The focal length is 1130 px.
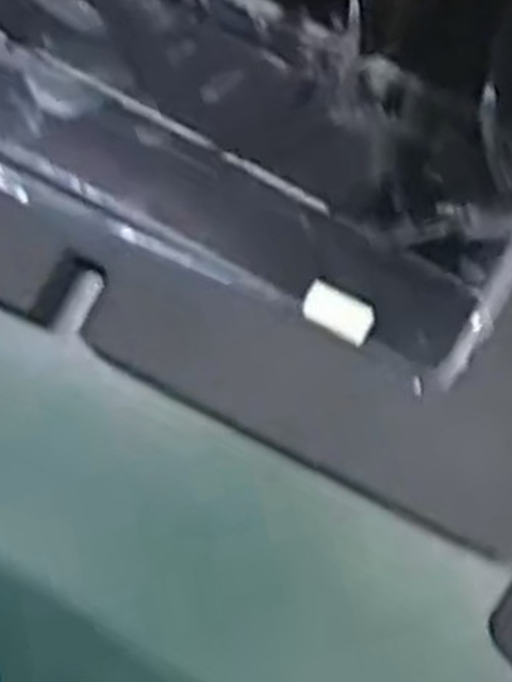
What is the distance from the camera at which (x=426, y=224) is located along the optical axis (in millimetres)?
410

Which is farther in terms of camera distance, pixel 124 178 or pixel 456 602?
pixel 456 602

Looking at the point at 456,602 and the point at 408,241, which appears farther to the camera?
the point at 456,602

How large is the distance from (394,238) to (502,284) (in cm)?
4.4

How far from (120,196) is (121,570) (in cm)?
16.5

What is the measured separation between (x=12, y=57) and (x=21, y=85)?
1.2 centimetres

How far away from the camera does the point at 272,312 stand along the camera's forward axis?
41.6 centimetres

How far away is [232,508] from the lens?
49.3 cm

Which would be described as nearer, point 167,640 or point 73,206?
point 73,206

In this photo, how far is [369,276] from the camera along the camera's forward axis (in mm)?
412

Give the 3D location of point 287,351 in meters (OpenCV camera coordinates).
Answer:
(0.011, 0.003, 0.417)

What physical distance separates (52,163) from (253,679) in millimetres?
224

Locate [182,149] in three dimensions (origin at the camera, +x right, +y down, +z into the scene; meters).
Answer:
(-0.028, -0.072, 0.425)

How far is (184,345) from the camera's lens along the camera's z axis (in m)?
0.420

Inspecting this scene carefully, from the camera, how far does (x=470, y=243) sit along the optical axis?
40.7 cm

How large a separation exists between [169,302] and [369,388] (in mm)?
80

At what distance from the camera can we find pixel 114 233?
42.2 cm

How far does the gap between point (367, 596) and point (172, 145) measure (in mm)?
202

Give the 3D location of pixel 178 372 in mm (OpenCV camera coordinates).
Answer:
(-29, 11, 422)

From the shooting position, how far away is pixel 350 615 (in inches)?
18.87

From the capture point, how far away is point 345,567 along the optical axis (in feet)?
1.587
